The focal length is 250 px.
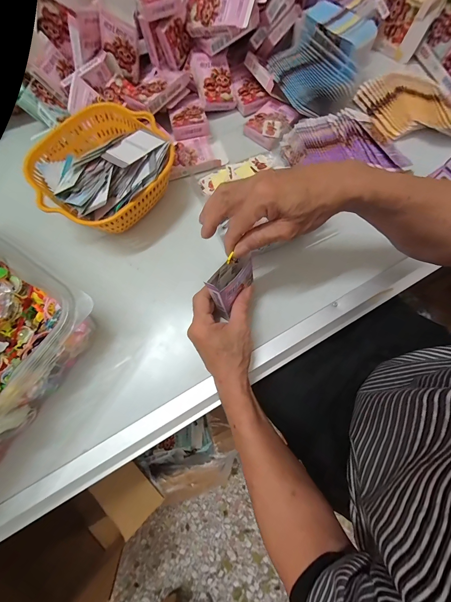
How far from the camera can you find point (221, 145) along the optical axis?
478 millimetres

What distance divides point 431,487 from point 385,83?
0.671 metres

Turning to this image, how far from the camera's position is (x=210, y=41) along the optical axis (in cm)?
45.8

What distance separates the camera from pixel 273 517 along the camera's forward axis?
277 mm

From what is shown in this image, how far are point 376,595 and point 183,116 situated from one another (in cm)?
65.8

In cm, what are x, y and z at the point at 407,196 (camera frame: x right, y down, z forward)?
(18.4, -10.5, 25.2)

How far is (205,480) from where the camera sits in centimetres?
68.6

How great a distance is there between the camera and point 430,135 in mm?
466

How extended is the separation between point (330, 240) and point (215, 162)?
0.247 metres

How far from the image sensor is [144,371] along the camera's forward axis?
1.324 feet

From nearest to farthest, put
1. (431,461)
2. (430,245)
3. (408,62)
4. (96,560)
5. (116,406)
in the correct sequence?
(431,461) < (430,245) < (116,406) < (408,62) < (96,560)

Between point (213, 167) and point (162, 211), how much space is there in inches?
4.93

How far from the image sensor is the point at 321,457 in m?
0.463

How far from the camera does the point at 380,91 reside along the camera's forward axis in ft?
1.629

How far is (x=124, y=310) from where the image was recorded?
40.9 cm

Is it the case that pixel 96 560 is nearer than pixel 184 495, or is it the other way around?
pixel 184 495

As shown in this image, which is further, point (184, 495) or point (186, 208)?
point (184, 495)

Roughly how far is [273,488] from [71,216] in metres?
0.431

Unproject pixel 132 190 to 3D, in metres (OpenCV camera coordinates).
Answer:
(-0.138, -0.165, 0.373)

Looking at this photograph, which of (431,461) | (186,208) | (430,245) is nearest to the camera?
(431,461)

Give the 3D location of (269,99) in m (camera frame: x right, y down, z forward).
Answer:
(0.084, -0.390, 0.485)

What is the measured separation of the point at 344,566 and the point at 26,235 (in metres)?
0.741

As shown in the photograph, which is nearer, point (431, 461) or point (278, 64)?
point (431, 461)
